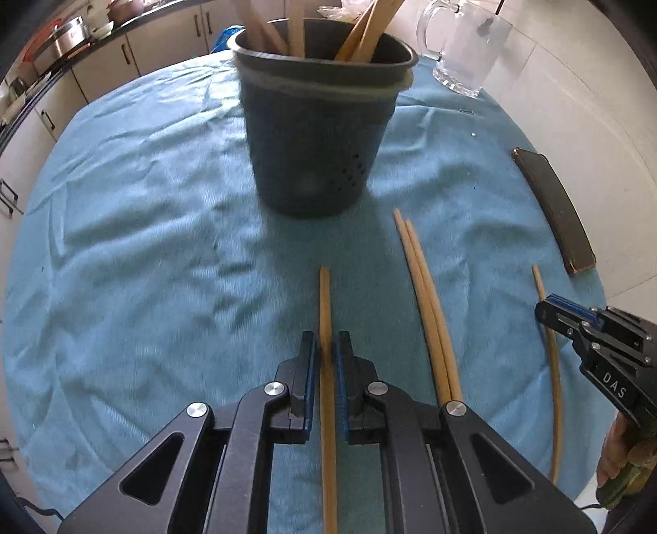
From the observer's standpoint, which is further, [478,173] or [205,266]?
[478,173]

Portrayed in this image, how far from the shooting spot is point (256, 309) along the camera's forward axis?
132mm

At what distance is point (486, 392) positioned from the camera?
12.6 centimetres

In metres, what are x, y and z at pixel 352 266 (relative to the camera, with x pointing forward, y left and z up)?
(0.146, -0.015, 0.004)

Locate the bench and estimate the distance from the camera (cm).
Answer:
[143, 246], 13.5 cm

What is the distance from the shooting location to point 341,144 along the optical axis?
99mm

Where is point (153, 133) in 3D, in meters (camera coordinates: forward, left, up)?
(0.174, 0.167, 0.136)

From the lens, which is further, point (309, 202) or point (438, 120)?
point (438, 120)

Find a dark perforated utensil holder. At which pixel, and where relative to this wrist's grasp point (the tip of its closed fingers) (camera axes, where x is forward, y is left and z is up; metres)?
(316, 136), offset (-0.038, 0.004, 0.091)

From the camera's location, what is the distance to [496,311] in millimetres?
146

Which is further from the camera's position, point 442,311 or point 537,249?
point 537,249

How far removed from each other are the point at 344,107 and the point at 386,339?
0.12m

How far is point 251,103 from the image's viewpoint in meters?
0.08

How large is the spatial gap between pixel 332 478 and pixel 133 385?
4.94 inches

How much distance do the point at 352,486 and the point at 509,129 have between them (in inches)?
16.77

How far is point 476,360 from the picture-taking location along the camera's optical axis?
133 mm

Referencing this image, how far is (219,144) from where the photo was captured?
0.17 m

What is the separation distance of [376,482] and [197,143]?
27.2 centimetres

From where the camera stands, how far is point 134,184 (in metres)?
0.15
